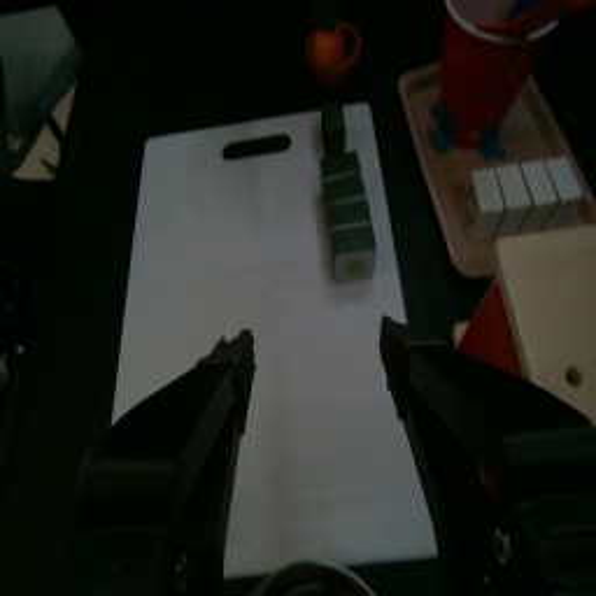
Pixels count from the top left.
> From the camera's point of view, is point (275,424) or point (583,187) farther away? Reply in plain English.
Point (583,187) is further.
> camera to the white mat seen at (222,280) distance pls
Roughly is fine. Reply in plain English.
I'd say 38 cm.
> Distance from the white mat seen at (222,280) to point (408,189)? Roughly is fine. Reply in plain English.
They're about 21 cm apart.
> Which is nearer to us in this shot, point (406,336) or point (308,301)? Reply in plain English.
Point (406,336), it seems.
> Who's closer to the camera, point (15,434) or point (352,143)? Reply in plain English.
Pretty sure it's point (15,434).
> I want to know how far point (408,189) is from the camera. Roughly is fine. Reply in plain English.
40 cm, roughly.
